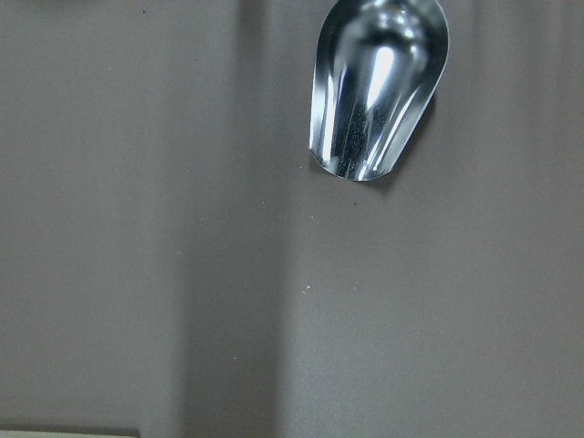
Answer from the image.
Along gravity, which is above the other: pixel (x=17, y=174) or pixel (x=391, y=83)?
Pixel (x=391, y=83)
